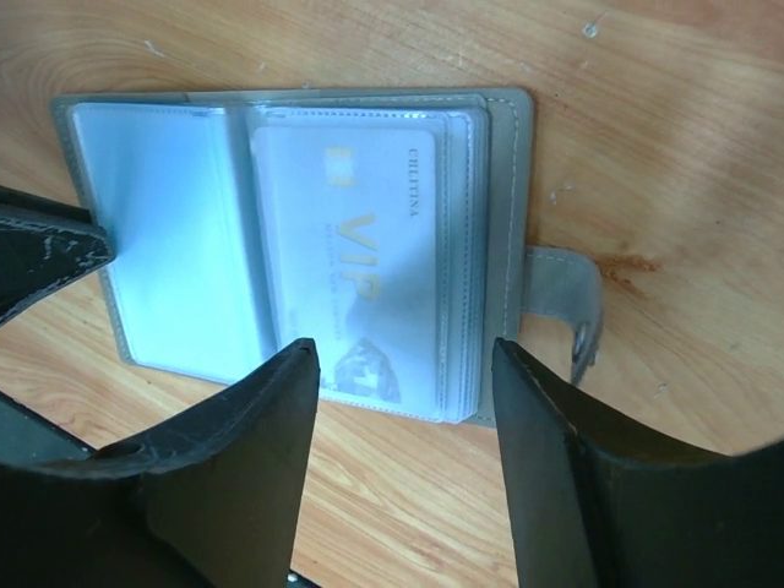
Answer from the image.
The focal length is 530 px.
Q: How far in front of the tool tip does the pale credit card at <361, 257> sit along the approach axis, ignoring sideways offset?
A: 25 millimeters.
